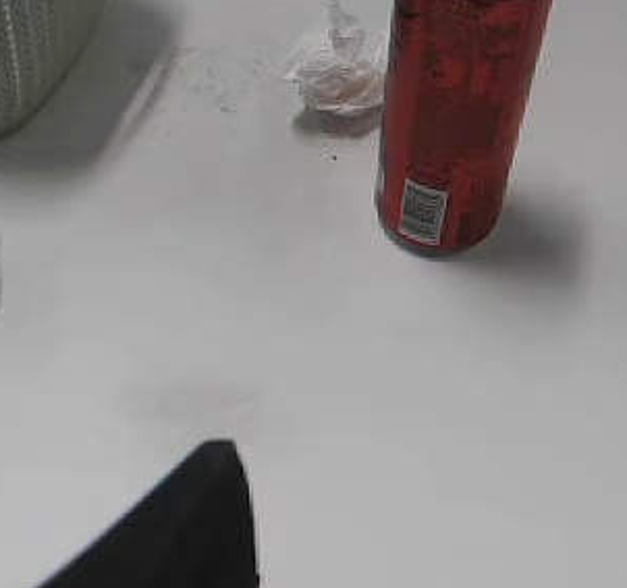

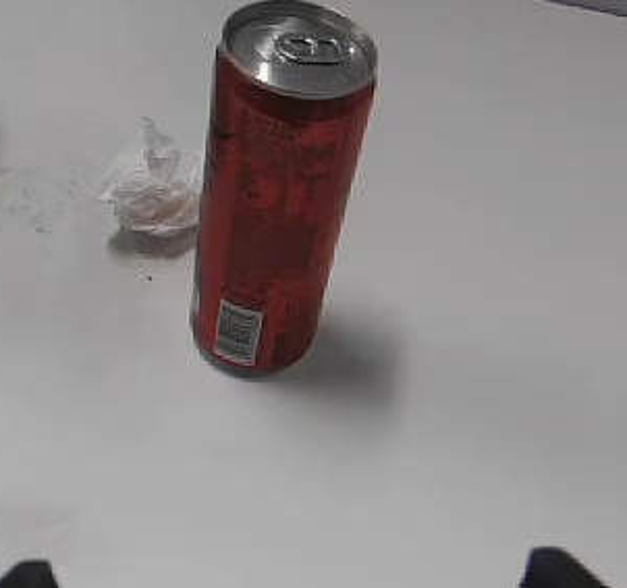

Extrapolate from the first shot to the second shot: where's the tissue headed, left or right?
left

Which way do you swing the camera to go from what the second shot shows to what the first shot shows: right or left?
left

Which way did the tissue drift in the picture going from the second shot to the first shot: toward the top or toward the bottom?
toward the top

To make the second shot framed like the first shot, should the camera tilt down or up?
down

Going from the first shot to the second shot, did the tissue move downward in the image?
yes

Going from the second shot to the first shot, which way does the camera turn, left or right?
left

